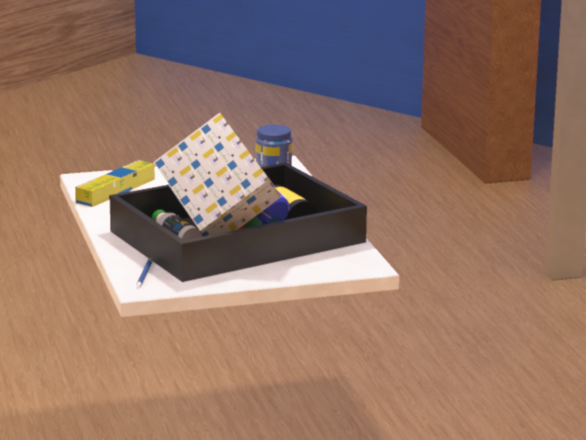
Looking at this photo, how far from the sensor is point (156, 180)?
3799 millimetres

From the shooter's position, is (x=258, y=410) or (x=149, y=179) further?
(x=258, y=410)

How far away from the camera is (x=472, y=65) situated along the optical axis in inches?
228.57

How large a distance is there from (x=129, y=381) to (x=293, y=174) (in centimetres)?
98.8

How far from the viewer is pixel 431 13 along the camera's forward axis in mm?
6134

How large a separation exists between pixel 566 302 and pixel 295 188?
1476 mm

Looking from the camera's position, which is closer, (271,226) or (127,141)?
(271,226)

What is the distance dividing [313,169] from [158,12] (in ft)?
4.864

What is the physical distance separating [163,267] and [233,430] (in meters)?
0.929

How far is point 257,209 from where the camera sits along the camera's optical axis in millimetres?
3349

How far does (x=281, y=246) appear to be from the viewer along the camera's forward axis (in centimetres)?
336.5

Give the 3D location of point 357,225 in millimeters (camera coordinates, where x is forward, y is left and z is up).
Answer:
(3445, -123, -11)

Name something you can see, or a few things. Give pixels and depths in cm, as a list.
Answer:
- box (114, 183): 368.5 cm

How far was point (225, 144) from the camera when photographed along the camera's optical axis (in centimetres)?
338.4

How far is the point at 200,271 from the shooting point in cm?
328.7

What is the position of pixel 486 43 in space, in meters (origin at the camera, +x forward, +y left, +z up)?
(5.664, -0.609, 0.554)

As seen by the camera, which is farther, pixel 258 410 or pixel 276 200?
pixel 258 410

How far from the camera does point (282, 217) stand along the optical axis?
3420 mm
